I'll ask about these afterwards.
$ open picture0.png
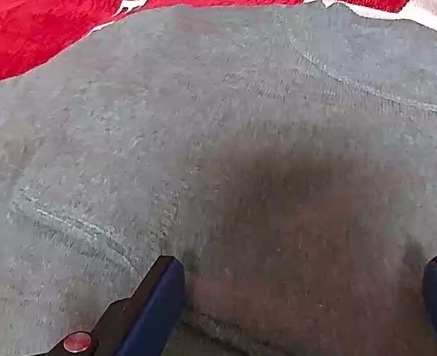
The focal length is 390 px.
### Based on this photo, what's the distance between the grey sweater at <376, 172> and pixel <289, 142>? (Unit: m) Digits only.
0.04

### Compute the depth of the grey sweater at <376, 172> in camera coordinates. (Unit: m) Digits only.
0.15

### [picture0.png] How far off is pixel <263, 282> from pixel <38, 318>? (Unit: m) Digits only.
0.08

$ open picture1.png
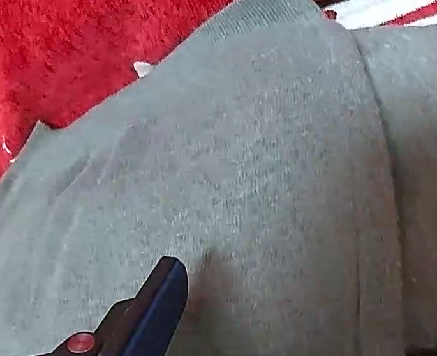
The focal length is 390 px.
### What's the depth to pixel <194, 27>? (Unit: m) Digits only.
0.28

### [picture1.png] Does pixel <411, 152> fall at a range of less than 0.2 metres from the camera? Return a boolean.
true

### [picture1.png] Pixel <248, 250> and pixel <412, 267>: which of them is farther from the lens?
pixel <248, 250>

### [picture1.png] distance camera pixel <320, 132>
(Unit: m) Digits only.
0.15

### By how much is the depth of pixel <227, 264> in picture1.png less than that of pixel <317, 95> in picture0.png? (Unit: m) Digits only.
0.05

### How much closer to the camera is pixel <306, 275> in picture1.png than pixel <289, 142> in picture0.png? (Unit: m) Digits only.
0.05

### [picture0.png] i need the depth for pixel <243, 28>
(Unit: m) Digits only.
0.23

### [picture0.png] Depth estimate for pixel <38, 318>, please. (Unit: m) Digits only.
0.13

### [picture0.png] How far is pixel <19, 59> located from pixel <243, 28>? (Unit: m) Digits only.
0.21

